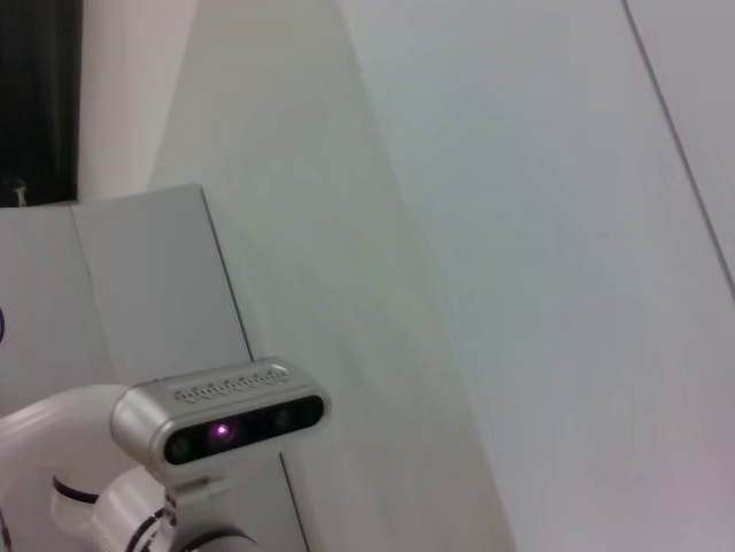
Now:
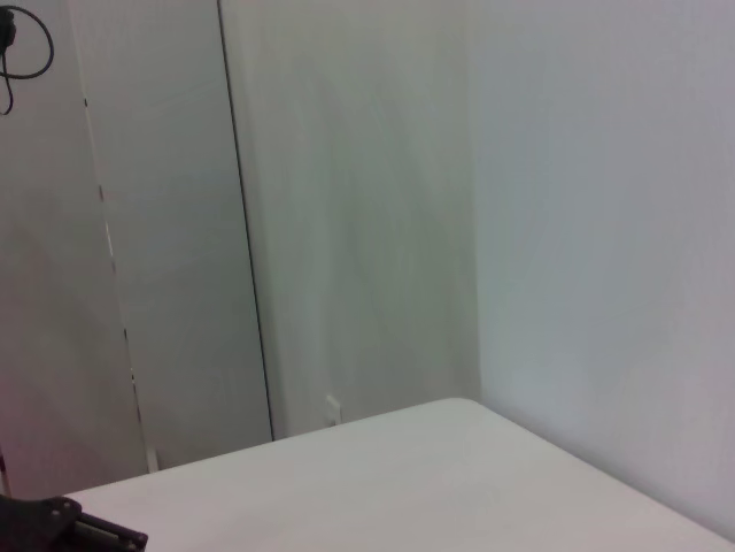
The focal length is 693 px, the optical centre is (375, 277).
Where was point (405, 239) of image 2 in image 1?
[433, 461]
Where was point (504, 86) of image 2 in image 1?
[470, 309]
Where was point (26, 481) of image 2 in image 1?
out of view
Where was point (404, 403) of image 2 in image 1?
out of view
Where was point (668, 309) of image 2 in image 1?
[658, 468]
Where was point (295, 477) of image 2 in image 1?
out of view
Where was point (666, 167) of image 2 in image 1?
[610, 345]
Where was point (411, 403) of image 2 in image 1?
out of view
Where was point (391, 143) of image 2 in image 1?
[399, 375]
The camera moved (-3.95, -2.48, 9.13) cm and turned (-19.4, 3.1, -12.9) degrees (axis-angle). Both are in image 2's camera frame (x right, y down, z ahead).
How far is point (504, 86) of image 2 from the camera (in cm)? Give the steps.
In image 1: (470, 309)
Lens distortion: small
Without the rotation = (470, 309) rotated by (19.4, -3.1, 12.9) degrees = (452, 88)
Parallax in x = 452 - 504 = -52 px
Pixels from centre = 452 - 375 = 77 px
Depth = (focal length * move right - pixels from centre * move ahead) / parallax = (693 * (-3.95) - 77 * 9.13) / (-52) = (-2737.35 - 703.01) / (-52) = -3440.36 / (-52) = 66.2 cm
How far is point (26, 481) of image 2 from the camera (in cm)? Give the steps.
In image 1: out of view, so can't triangulate
Depth by eye: about 161.0 cm
